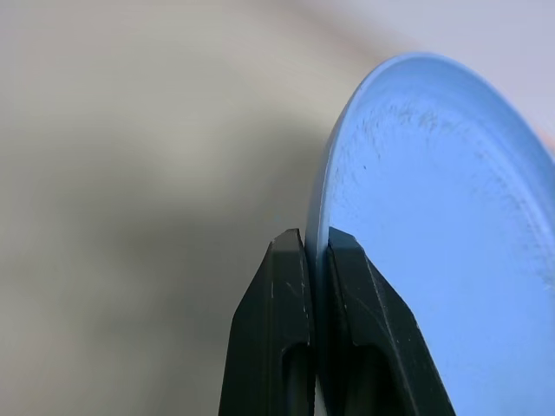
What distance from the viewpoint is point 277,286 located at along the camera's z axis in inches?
2.72

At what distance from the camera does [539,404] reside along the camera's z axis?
0.154 metres

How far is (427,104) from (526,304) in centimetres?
11.8

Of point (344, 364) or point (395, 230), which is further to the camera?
point (395, 230)

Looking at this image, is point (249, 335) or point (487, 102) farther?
point (487, 102)

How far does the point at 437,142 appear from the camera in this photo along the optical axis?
0.547ft

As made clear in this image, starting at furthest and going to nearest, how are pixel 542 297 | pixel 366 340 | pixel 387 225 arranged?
pixel 542 297
pixel 387 225
pixel 366 340

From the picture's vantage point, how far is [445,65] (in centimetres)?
15.7

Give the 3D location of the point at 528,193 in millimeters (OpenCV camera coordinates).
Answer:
(149, -9, 201)

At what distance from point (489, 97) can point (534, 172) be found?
5.8cm

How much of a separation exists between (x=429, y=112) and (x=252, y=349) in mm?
148

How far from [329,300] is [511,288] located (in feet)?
0.498

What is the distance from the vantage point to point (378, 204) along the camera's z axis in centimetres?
13.2

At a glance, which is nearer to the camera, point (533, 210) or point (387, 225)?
point (387, 225)

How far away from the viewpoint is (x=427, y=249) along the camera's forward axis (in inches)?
5.63

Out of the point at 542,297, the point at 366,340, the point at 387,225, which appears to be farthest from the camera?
the point at 542,297

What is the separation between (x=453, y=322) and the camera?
0.452ft

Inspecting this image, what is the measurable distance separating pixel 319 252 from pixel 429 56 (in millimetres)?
119

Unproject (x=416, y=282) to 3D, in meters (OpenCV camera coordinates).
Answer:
(0.054, 0.029, 0.133)

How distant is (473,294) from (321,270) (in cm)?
11.2

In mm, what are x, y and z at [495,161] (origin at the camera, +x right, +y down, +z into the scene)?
(124, -27, 194)

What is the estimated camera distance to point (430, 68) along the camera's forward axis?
0.153 metres

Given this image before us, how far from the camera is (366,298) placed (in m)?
0.067
